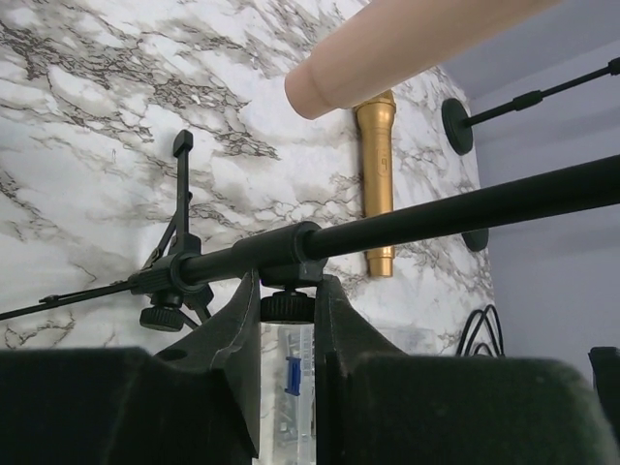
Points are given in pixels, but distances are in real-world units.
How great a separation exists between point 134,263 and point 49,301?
0.168ft

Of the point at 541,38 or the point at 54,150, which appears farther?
the point at 541,38

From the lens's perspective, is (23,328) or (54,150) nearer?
(23,328)

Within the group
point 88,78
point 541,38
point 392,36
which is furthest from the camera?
point 541,38

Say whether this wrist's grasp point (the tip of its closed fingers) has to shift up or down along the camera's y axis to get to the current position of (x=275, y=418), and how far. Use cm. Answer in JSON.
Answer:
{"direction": "down", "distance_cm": 12.6}

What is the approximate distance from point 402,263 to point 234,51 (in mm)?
314

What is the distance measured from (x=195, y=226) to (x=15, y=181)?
4.28 inches

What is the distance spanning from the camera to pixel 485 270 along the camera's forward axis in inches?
28.32

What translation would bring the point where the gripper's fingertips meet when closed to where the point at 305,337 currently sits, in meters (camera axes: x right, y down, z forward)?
(0.001, 0.063, 0.158)

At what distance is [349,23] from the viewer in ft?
0.46

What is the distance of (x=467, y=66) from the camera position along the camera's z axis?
752 millimetres

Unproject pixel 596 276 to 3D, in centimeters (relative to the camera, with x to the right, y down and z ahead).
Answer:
(49.1, 6.8, 64.9)

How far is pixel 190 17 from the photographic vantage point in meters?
0.31

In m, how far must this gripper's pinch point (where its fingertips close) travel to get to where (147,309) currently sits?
0.09

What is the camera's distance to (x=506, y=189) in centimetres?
9.4

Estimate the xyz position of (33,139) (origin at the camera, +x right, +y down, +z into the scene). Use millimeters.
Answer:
(-159, -56, 213)

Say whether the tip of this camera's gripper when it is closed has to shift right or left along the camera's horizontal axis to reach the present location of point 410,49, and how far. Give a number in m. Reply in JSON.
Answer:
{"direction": "right", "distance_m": 0.040}

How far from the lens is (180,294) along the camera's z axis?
198 millimetres

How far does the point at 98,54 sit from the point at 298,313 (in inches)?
9.18

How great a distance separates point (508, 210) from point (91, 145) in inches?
9.49

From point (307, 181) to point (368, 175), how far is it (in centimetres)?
9.0

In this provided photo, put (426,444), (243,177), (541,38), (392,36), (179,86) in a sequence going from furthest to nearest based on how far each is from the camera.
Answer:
(541,38), (243,177), (179,86), (392,36), (426,444)

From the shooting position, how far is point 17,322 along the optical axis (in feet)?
0.64

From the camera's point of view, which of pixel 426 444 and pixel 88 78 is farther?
pixel 88 78

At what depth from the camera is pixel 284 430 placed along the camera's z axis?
0.30m

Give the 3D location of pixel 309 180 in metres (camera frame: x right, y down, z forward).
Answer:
(-0.003, -0.057, 0.385)

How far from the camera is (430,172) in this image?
60.8 cm
